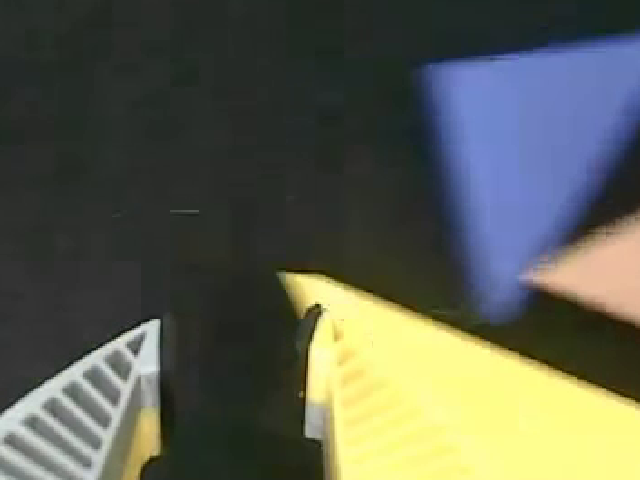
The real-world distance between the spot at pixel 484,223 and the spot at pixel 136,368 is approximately 7.5 cm.
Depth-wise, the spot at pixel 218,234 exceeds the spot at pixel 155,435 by 3.5 cm.
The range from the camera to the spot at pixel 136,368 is 11.6 cm.
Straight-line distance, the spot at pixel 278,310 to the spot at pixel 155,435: 4.3 cm.
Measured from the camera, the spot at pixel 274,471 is 15.5 cm away.
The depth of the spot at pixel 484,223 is 16.0 cm.
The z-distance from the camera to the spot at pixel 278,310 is 15.5 cm.
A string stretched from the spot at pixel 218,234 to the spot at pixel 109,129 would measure 2.8 cm.
